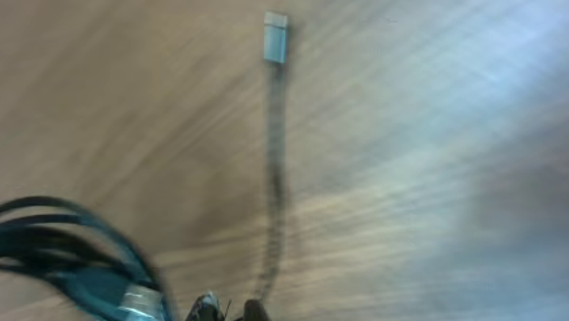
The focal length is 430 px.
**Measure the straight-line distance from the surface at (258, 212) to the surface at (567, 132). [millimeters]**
182

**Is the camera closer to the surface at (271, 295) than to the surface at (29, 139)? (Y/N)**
Y.

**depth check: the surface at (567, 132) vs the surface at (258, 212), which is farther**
surface at (258, 212)

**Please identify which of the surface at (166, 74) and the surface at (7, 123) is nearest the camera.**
surface at (166, 74)

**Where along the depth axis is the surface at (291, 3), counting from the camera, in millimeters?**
271

